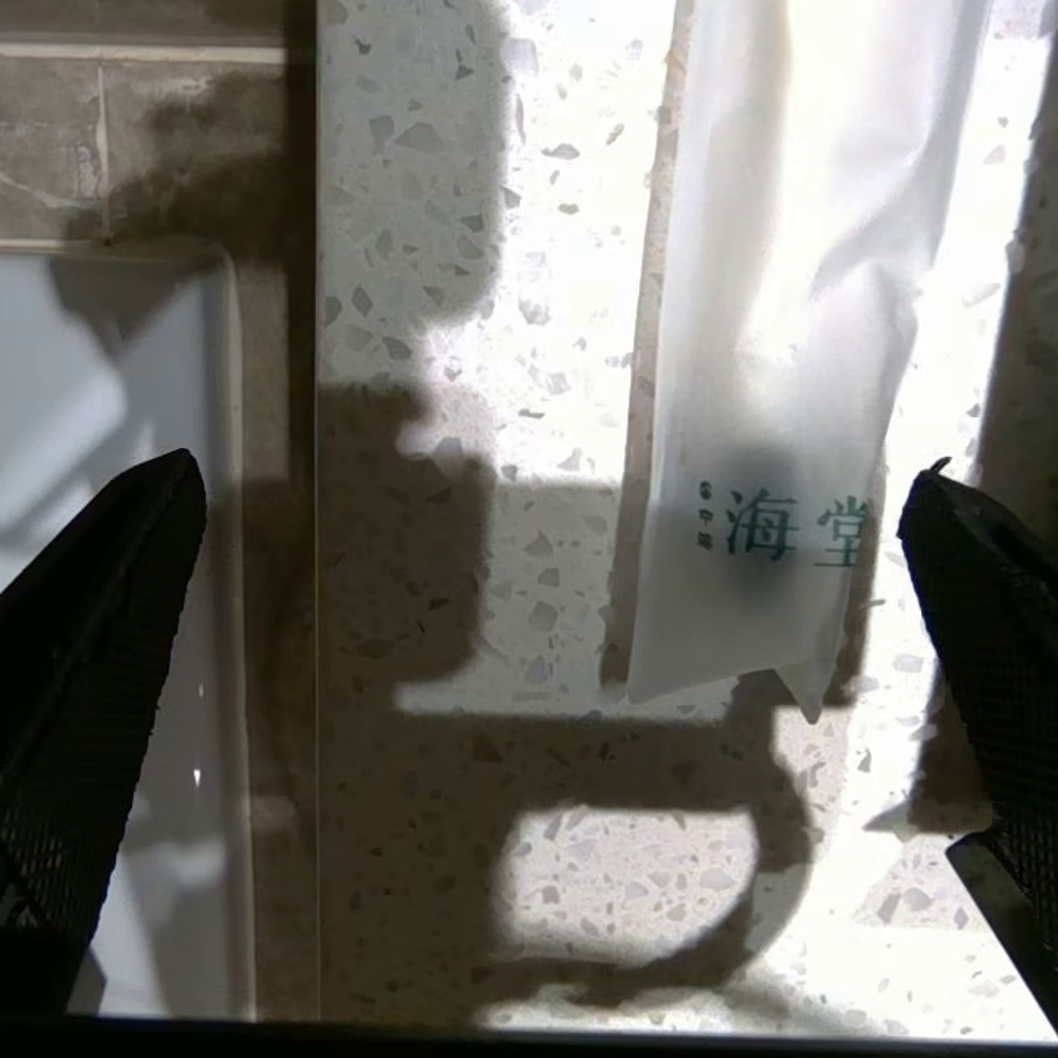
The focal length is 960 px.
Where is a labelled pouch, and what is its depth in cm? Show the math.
Location: (830, 83)
Endpoints: (660, 331), (906, 362)
Apparent size = sqrt((906 - 660)^2 + (362 - 331)^2) = 248 px
Physical size ≈ 3.7 cm
Distance from the camera = focal length * physical size / apparent size = 960 * 3.7 / 248 = 14.3 cm
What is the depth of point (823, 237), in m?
0.14
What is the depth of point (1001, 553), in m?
0.10
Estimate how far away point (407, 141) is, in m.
0.14
